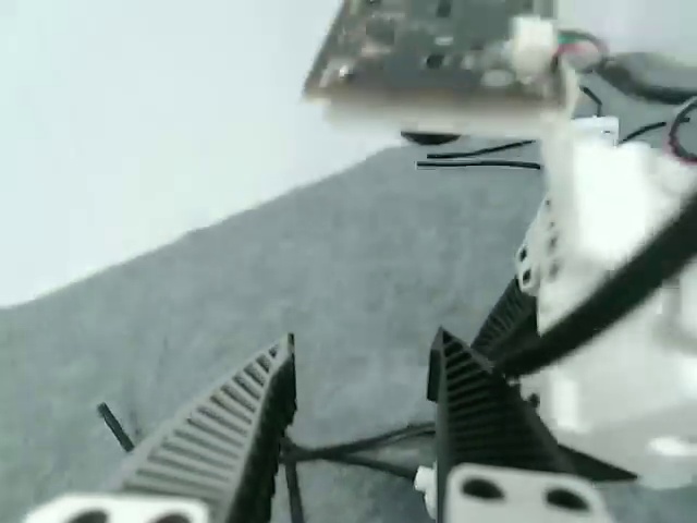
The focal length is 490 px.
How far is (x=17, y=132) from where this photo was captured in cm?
38.8

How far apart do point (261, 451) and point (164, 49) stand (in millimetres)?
409

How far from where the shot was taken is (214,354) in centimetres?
35.9

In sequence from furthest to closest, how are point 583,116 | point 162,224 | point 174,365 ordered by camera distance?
1. point 583,116
2. point 162,224
3. point 174,365

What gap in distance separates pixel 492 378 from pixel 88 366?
0.353m

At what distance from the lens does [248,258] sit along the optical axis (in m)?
0.450

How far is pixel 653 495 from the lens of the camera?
0.780 ft

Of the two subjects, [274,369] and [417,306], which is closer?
[274,369]

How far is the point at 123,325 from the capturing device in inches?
15.89

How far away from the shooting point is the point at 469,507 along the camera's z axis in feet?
0.230

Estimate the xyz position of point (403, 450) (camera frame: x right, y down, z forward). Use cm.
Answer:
(3.2, 10.4, 27.5)

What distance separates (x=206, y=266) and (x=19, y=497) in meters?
0.221

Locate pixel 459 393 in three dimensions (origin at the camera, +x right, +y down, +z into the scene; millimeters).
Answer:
(24, 27, 103)

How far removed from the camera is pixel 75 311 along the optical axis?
0.429 m

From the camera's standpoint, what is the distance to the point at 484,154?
0.534 metres

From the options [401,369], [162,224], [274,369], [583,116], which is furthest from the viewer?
[583,116]

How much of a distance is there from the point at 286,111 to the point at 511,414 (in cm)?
44.8

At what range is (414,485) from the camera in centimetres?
25.9

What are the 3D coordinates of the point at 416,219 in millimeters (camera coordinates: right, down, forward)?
(65, -41, 456)

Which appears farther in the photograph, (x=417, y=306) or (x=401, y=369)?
(x=417, y=306)

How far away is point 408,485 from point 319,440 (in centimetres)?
5.8

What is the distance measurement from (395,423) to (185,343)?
17.6 cm

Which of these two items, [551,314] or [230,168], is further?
[230,168]
